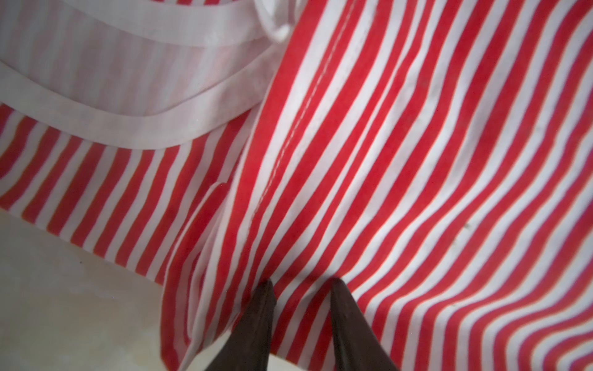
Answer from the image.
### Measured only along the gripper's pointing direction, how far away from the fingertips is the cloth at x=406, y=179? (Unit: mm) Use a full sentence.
Along the gripper's pointing direction, the cloth at x=406, y=179 lies ahead of the fingertips by 11 millimetres.

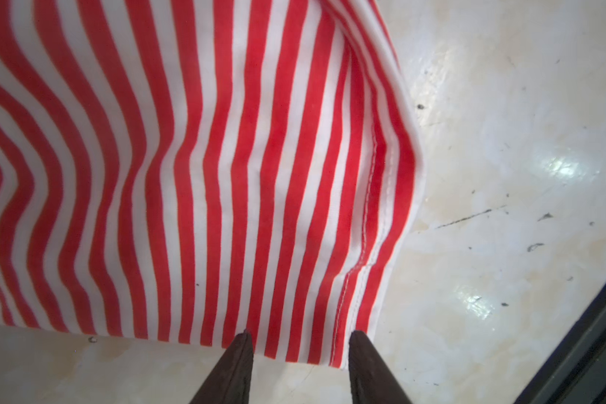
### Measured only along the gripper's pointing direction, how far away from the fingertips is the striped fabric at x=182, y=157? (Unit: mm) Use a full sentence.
Along the gripper's pointing direction, the striped fabric at x=182, y=157 lies ahead of the fingertips by 28 millimetres.

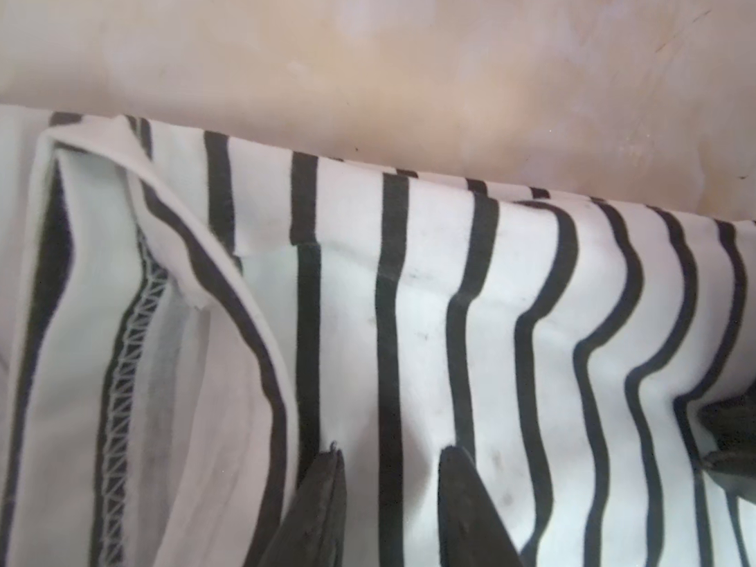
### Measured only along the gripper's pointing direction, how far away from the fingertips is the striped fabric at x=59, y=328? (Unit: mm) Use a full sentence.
Along the gripper's pointing direction, the striped fabric at x=59, y=328 lies ahead of the fingertips by 8 millimetres.

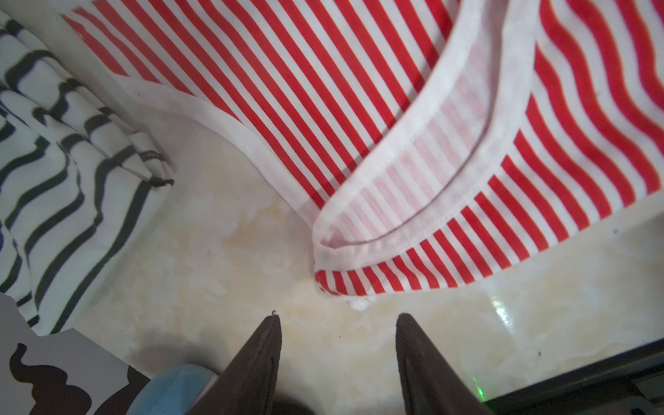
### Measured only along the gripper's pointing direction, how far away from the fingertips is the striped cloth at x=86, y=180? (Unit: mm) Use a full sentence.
Along the gripper's pointing direction, the striped cloth at x=86, y=180 lies ahead of the fingertips by 53 millimetres.

